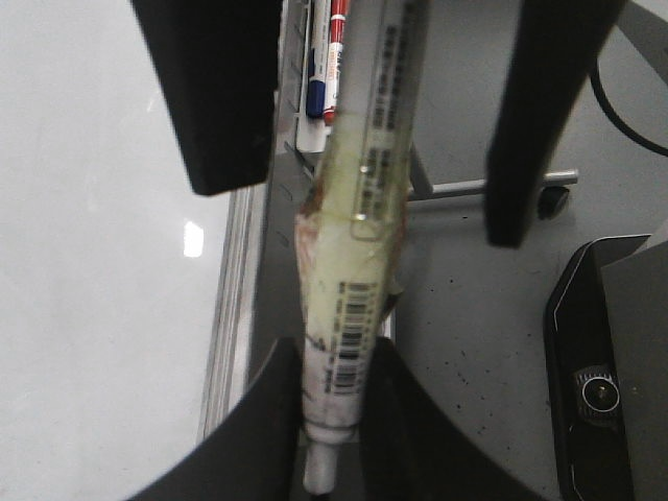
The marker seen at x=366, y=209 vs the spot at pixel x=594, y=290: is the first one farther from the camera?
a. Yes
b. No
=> b. No
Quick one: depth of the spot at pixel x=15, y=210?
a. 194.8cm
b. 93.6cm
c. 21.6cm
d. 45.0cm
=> c. 21.6cm
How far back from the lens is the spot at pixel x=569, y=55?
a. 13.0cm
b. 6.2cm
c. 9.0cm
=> c. 9.0cm
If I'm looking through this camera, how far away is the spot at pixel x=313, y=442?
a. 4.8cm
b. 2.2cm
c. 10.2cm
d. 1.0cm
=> c. 10.2cm
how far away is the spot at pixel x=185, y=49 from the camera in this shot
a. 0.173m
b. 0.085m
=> b. 0.085m
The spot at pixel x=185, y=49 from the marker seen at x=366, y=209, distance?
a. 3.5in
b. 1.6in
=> b. 1.6in
